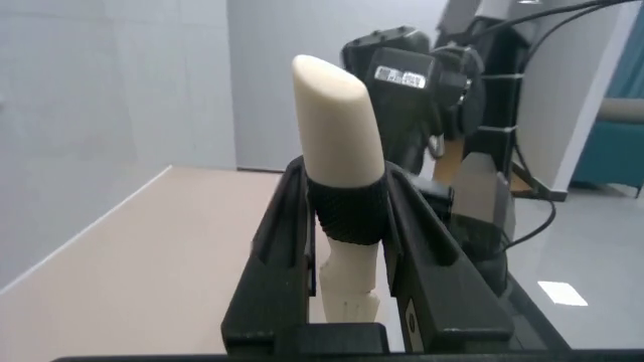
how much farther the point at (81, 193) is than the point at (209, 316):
0.162 meters
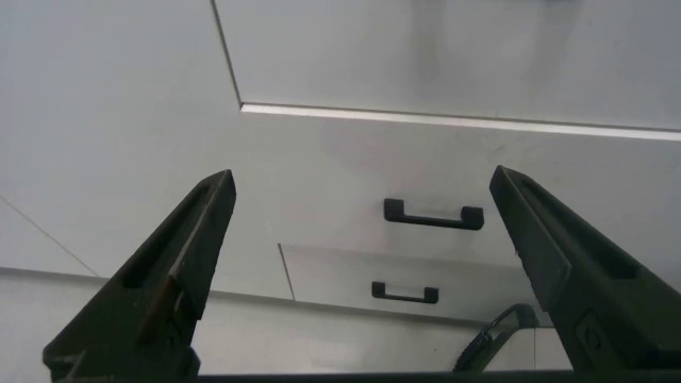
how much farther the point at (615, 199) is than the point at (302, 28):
0.091 meters
